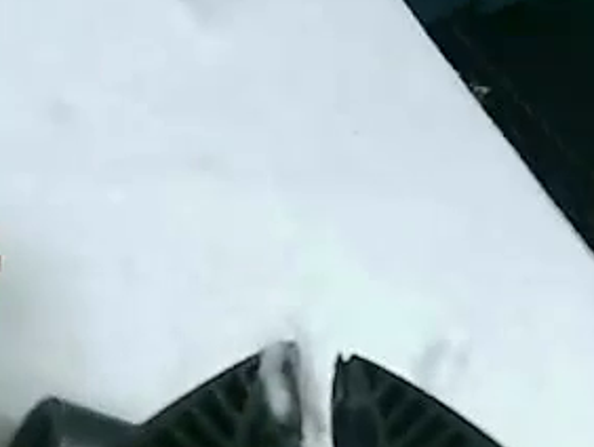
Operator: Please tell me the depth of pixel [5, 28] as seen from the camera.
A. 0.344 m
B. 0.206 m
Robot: B
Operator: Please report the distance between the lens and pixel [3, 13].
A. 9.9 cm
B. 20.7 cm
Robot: B
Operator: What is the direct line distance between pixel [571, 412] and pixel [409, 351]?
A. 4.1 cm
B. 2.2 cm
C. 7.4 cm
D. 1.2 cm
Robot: C
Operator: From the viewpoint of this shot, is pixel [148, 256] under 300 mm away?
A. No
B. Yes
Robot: B
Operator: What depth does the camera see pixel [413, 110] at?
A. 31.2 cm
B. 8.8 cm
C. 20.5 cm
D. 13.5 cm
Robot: A
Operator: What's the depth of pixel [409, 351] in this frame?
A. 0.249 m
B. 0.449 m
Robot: A
